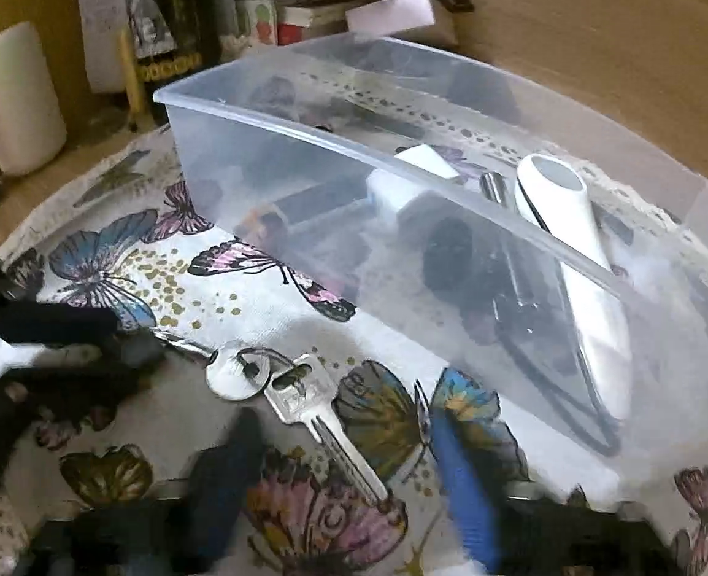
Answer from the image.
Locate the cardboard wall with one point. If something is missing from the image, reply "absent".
absent
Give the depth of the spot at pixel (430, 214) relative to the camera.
Around 10.0 cm
